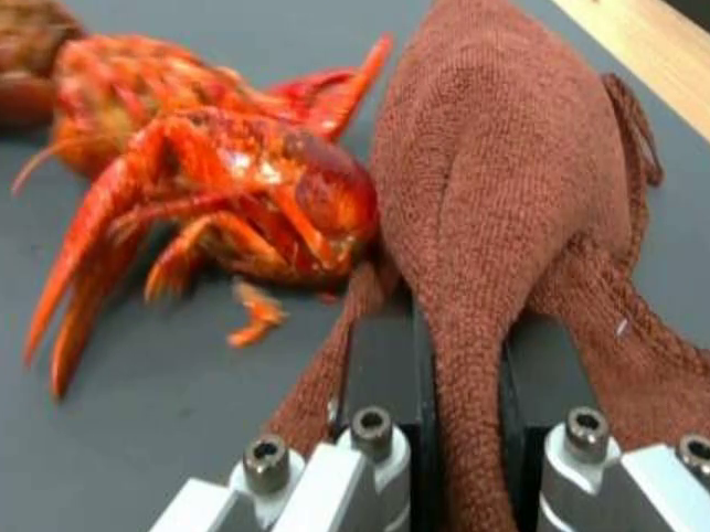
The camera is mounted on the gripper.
### Looking at this photo, what's the depth of the point at (263, 500)?
1: 179 mm 2: 86 mm 3: 20 mm 4: 41 mm
2

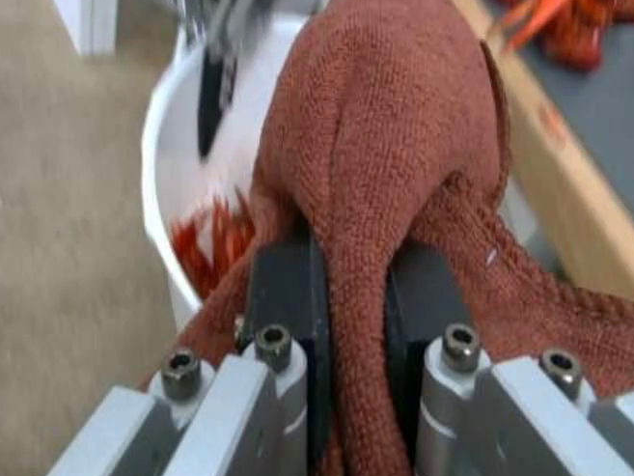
### Looking at this photo, what's the depth of the point at (456, 65)?
1: 142 mm 2: 85 mm
1

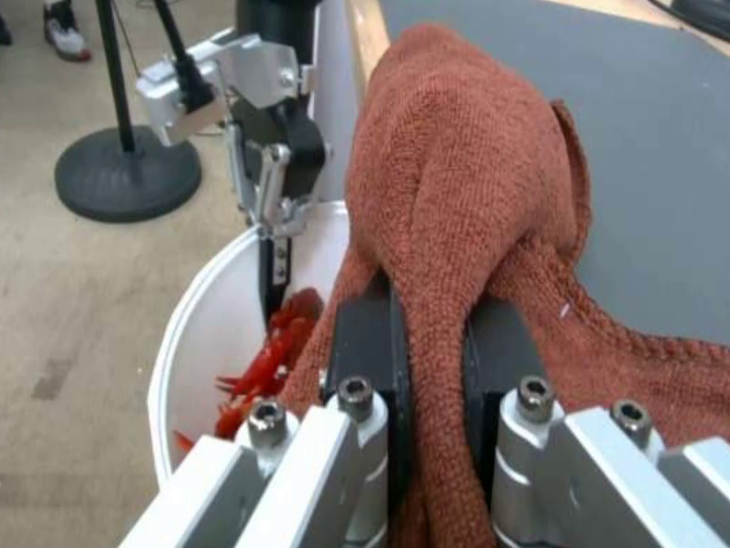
### Looking at this photo, what's the depth of the point at (64, 329)?
1: 1767 mm 2: 1064 mm 3: 640 mm
2

